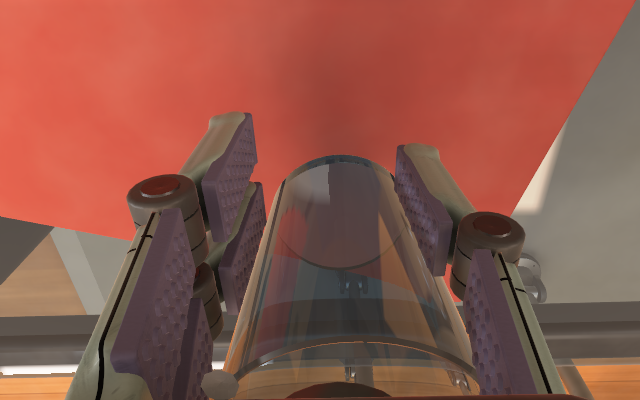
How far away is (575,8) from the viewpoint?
17.6 cm

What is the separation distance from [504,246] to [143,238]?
0.248 feet

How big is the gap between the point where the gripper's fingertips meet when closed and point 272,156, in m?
0.086

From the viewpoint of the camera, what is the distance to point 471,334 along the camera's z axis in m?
0.088

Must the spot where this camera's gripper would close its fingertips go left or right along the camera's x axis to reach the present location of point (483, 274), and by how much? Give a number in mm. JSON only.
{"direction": "right", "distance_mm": 31}

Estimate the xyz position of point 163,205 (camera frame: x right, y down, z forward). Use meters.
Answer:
(-0.033, 0.001, 0.087)

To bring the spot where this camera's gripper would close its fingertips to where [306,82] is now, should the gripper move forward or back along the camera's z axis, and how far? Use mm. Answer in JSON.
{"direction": "forward", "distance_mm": 60}

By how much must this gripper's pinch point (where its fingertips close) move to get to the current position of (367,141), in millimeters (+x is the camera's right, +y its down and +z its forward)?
(21, -28, 75)

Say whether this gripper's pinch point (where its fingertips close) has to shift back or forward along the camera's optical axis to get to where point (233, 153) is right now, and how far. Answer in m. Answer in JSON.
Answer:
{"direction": "back", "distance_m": 0.020}

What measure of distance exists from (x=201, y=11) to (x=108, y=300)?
0.477 feet

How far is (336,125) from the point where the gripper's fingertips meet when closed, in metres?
0.079

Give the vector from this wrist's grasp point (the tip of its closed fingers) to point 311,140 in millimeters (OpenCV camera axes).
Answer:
(-7, -28, 75)

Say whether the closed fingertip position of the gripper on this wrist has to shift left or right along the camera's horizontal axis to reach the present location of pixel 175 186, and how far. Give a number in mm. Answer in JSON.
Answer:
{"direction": "left", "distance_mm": 35}

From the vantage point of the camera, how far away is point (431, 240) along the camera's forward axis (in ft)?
0.349

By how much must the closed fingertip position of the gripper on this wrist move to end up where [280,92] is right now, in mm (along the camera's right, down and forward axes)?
(-22, -49, 62)

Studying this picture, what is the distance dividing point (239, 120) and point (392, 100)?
9.3 centimetres

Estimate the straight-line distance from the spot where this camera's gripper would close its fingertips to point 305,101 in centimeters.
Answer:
7.9

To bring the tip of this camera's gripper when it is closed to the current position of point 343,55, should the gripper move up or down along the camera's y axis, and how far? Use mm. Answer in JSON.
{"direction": "up", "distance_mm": 63}

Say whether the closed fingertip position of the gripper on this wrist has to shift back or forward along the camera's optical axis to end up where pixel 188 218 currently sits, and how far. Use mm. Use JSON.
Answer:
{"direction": "back", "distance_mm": 40}

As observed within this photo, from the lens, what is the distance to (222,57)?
187mm
